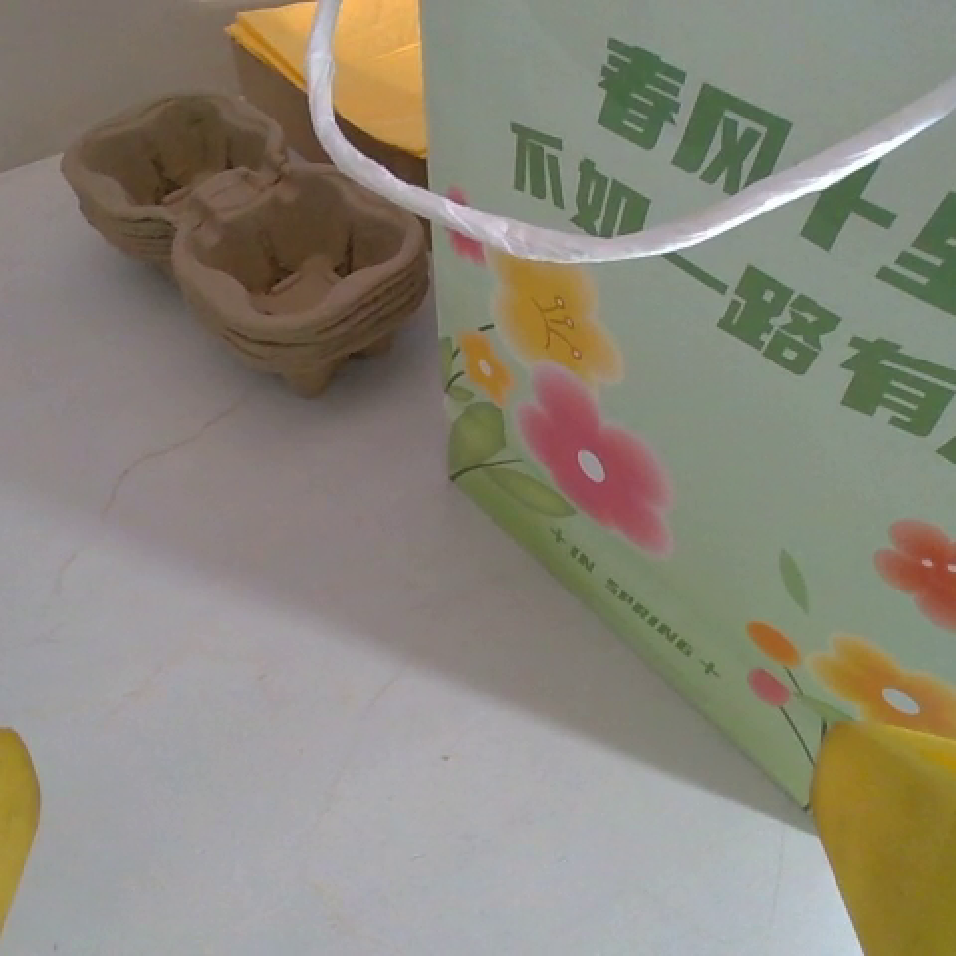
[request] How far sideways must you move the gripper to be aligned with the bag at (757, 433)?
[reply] About 79mm right, I think.
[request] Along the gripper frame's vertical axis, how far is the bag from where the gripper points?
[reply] A correction of 3mm up.
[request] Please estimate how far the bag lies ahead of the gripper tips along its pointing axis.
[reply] 98mm forward.
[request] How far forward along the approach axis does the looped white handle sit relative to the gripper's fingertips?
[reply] It's 31mm.
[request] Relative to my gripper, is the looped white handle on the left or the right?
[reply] It's right for the looped white handle.
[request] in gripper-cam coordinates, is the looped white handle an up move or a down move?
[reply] Camera frame says up.
